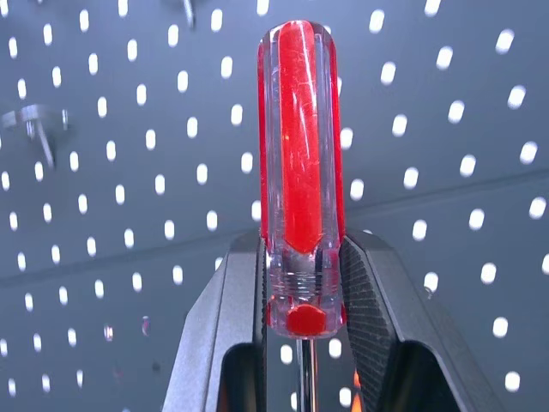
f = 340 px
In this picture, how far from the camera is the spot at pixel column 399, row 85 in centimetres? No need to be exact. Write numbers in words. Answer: Fourteen centimetres.
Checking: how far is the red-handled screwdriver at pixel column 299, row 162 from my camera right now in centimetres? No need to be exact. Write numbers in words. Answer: Nine centimetres.
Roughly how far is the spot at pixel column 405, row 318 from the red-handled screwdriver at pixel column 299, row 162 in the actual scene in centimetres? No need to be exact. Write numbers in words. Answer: Five centimetres.
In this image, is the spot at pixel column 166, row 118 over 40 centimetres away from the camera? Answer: No.
